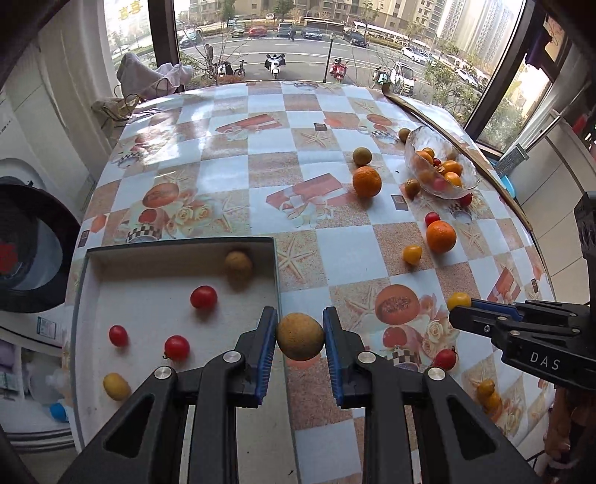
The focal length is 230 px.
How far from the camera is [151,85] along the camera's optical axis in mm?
458

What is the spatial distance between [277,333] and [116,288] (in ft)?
0.648

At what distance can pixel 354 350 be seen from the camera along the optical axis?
0.269ft

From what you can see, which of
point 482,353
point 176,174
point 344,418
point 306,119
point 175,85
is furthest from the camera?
point 175,85

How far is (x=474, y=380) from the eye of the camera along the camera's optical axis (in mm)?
176

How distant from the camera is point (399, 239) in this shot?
0.246 metres

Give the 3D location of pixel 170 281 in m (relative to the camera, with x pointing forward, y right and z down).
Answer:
(0.196, -0.125, 0.026)

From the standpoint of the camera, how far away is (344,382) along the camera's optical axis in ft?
0.221

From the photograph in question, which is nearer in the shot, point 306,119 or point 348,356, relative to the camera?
point 348,356

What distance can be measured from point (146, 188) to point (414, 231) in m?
0.347

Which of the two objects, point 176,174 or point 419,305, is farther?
point 176,174

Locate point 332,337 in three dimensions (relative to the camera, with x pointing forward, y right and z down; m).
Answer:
(0.091, 0.013, 0.035)

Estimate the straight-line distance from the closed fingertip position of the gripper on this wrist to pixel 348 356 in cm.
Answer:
5.6

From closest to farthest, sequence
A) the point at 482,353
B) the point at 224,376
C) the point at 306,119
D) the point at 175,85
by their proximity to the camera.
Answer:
the point at 224,376 → the point at 482,353 → the point at 306,119 → the point at 175,85

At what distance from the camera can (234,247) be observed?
7.69 inches

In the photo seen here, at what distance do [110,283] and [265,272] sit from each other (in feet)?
0.577

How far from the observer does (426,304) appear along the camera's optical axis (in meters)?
0.213

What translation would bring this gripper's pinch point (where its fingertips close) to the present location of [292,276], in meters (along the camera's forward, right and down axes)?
(0.085, -0.007, -0.015)

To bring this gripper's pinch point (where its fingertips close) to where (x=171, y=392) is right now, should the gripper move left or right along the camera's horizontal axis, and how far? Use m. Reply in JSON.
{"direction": "left", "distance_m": 0.040}

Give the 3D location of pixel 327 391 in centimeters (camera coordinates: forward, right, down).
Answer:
(17.1, 2.3, 11.7)

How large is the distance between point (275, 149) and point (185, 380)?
0.296m

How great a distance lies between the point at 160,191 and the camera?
246 mm

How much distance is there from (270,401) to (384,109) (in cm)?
52.3

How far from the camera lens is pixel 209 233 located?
0.744 feet

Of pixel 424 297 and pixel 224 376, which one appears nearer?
pixel 224 376

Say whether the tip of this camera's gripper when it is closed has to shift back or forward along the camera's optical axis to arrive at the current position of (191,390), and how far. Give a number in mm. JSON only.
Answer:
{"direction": "back", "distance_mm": 69}

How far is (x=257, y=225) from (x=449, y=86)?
6.667 feet
